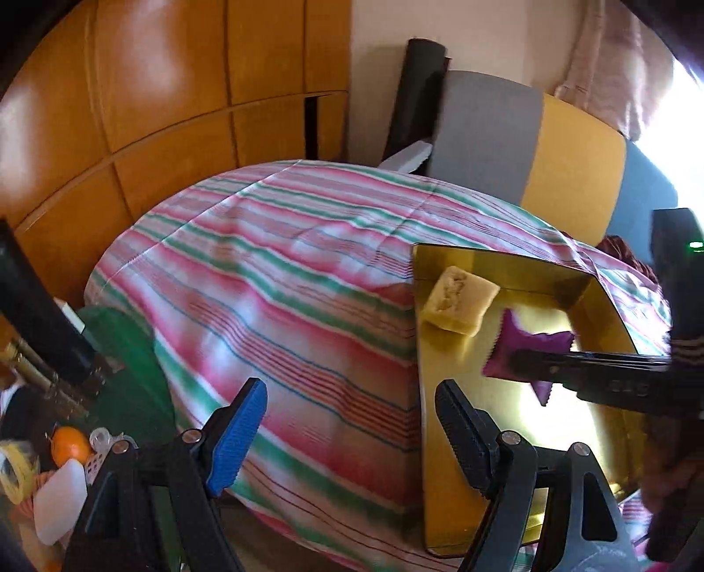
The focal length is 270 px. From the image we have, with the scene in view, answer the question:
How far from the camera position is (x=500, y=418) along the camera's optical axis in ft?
0.64

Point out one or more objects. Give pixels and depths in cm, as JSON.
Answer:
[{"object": "striped cloth", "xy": [282, 273], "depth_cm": 31.1}]

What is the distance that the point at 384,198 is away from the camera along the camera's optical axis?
45.1 centimetres

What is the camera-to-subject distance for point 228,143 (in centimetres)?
63.6

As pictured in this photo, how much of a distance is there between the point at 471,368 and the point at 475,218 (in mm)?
303

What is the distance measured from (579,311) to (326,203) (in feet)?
1.42

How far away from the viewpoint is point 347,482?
163mm

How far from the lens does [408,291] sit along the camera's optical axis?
297 millimetres

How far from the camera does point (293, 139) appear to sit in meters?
0.88

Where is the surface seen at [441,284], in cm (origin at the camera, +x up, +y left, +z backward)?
(2.3, -9.2, -26.1)

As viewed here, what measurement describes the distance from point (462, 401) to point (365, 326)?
173 millimetres

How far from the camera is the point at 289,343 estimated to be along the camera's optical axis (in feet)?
0.80

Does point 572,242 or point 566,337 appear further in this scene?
point 572,242

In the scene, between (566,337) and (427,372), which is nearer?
(566,337)

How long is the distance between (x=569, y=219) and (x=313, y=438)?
1069 millimetres

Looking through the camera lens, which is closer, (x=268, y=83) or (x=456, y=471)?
(x=456, y=471)

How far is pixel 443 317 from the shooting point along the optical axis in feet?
0.79

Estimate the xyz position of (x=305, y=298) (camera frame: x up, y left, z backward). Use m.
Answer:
(0.009, 0.047, -0.284)
